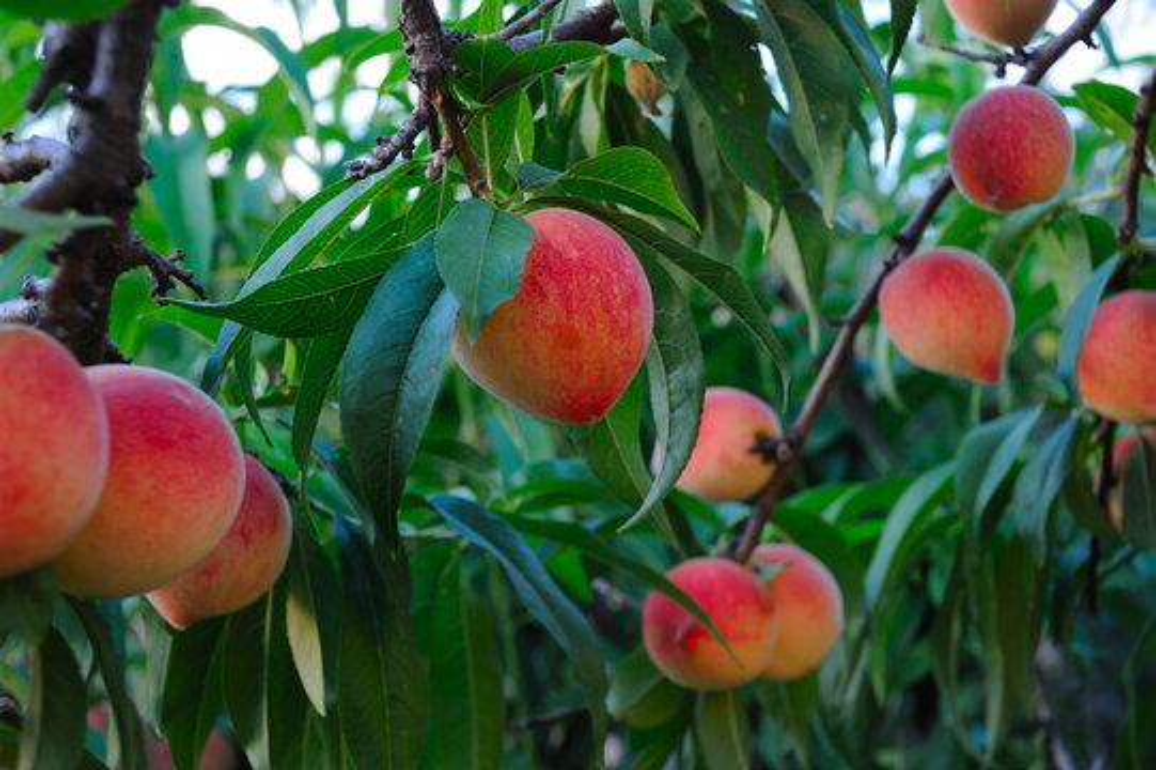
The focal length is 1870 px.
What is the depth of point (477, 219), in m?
0.61
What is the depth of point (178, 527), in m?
0.59
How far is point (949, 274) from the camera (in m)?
1.00
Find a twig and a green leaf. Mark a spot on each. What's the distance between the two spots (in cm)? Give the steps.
Twig: at (1137, 163), depth ≈ 93.6 cm
Green leaf: at (394, 379), depth ≈ 61.5 cm
Offset in the image plane ≈ 35.7 cm
Depth offset = 93.6 - 61.5 = 32.1 cm
Straight-line distance = sqrt(offset in the image plane^2 + depth offset^2) = sqrt(35.7^2 + 32.1^2) = 48.0 cm
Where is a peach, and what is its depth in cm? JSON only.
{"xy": [154, 486], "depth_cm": 58.8}
